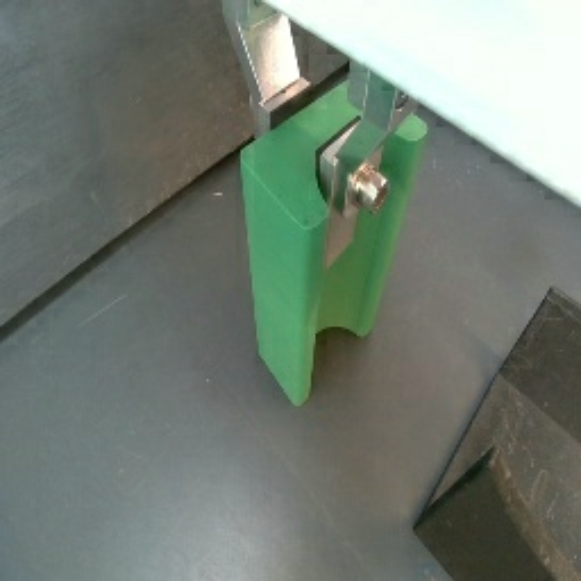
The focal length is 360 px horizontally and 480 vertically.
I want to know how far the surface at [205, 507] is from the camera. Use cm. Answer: 16.4
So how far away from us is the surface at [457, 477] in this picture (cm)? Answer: 16.1
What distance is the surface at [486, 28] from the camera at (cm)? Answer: 6.0
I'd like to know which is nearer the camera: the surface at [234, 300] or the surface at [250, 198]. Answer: surface at [250, 198]
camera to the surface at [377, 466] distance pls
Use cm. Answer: 17.1
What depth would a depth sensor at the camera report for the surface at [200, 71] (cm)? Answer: 25.2
